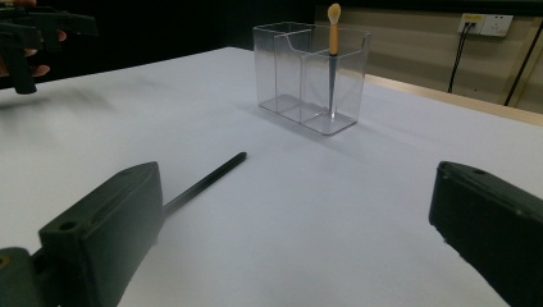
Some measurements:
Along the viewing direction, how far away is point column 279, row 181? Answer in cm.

24.1 cm

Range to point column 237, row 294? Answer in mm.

154 mm

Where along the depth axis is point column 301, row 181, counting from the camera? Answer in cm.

24.0 cm

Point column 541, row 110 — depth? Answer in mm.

1149 mm

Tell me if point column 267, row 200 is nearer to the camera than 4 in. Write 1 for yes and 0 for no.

0

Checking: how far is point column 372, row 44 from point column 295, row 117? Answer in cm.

142.1 cm

